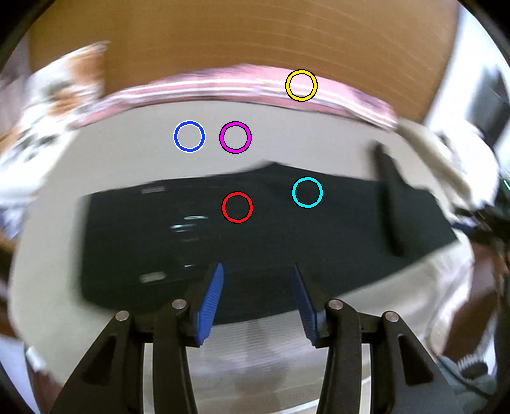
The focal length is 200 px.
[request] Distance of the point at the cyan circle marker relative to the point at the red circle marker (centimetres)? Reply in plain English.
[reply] The distance is about 11.9 cm.
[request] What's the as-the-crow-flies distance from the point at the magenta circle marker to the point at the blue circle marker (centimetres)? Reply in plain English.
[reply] My estimate is 9.8 cm.
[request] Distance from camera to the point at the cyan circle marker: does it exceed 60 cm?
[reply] No
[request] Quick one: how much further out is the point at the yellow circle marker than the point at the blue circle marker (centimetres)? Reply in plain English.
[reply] I'd say 8.8 cm.
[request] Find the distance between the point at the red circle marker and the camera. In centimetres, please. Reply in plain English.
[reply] 27.3 cm from the camera.
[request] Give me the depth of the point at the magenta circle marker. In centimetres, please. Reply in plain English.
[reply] Close to 37.6 cm.
